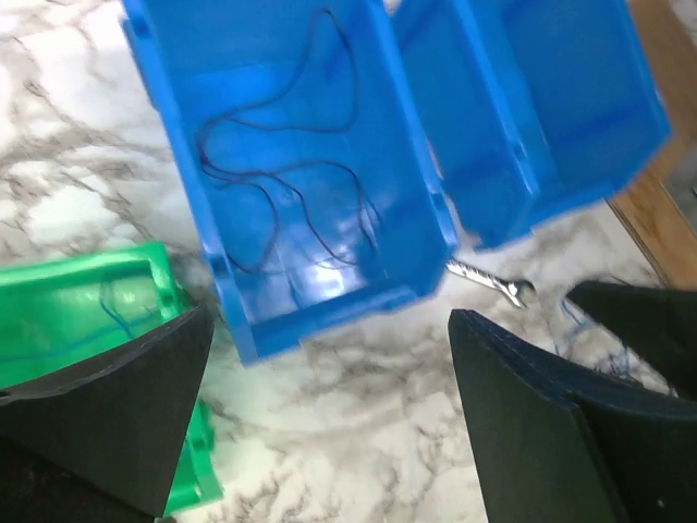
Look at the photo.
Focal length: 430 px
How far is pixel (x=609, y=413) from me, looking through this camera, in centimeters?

6.1 centimeters

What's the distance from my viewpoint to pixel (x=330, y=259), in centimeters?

36.0 centimeters

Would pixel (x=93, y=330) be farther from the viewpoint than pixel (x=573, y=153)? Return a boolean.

false

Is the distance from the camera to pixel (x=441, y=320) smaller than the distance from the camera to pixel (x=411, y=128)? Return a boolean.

false

